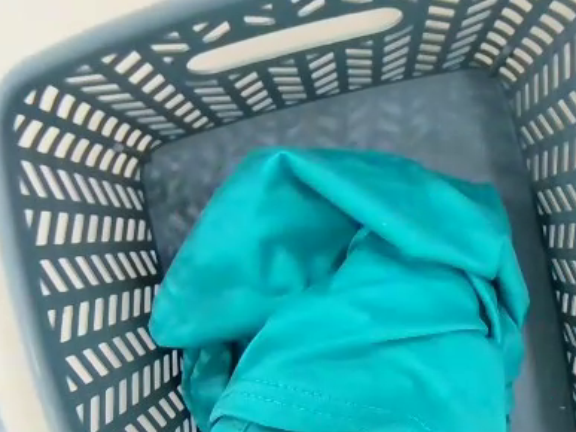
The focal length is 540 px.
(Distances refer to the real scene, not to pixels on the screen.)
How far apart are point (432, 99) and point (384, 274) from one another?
4.33 inches

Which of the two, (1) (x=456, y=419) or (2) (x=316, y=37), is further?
(2) (x=316, y=37)

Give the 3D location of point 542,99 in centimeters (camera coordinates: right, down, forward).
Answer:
(12.1, -5.9, 23.9)

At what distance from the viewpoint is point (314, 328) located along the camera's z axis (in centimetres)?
22.4

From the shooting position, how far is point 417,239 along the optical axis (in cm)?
23.0

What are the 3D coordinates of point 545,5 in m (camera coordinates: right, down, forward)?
(0.104, -0.090, 0.196)

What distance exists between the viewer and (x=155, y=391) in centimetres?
26.1

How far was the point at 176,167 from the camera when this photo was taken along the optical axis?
0.295 meters

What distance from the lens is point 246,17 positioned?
18.3 centimetres

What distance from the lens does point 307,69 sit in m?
0.246

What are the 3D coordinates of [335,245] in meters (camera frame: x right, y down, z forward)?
(0.022, 0.014, 0.255)

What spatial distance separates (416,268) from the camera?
0.234 meters

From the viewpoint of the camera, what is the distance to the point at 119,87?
8.45 inches

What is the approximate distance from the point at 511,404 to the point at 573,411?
0.160 ft

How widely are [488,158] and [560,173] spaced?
0.049 metres

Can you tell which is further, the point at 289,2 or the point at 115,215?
the point at 115,215

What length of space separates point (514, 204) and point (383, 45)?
11.7cm

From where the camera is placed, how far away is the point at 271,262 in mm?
247

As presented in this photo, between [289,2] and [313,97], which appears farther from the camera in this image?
[313,97]

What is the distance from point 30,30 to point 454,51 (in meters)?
0.255

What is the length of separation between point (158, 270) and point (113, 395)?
8.8 cm
